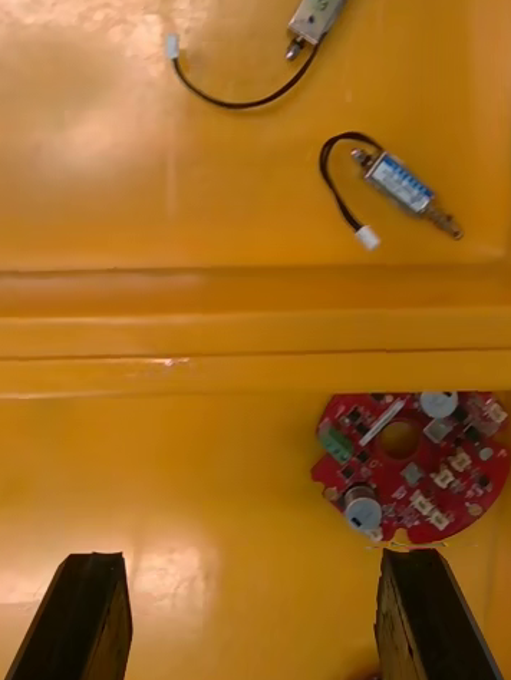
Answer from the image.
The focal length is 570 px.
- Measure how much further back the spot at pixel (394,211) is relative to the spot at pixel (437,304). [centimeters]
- approximately 4.7 cm
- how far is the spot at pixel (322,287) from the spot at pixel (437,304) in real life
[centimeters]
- approximately 4.6 cm
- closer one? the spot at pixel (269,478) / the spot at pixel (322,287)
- the spot at pixel (322,287)
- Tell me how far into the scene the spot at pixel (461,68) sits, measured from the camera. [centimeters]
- approximately 23.3 cm
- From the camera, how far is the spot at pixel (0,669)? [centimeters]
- approximately 31.2 cm
